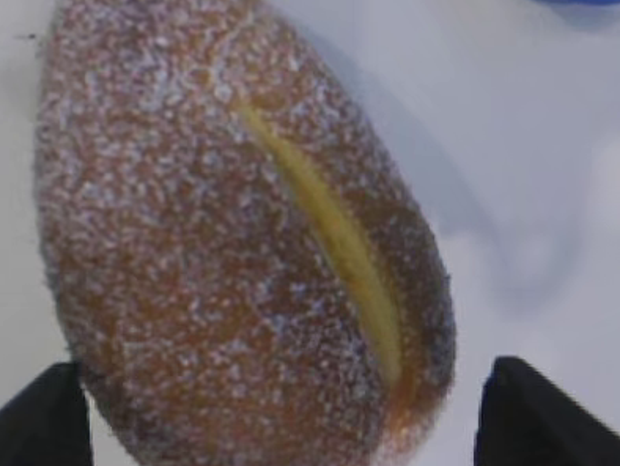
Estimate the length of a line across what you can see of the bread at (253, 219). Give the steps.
Real span ≈ 5.7 cm
Endpoints: (65, 333), (380, 143)
Span in the image = √((380 − 65)² + (333 − 143)²) = 368 px
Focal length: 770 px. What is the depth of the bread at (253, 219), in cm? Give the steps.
Depth = focal length × real span ÷ span in the image = 770 × 5.7 ÷ 368 = 11.9 cm
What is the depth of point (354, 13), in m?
0.16
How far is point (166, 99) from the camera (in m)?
0.11
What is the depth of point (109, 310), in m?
0.11
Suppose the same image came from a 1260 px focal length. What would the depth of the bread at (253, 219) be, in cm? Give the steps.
Depth = focal length × real span ÷ span in the image = 1260 × 5.7 ÷ 368 = 19.5 cm
